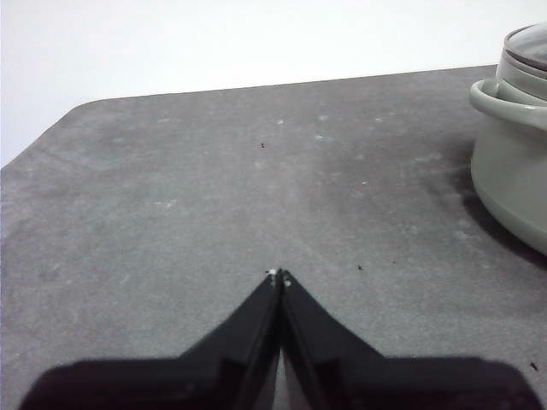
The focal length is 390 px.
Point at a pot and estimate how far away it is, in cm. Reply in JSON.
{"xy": [509, 154], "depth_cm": 28.7}
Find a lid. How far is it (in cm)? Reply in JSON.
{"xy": [525, 43], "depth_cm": 30.2}
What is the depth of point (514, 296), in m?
0.274
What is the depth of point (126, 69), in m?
0.713
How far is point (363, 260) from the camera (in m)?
0.318
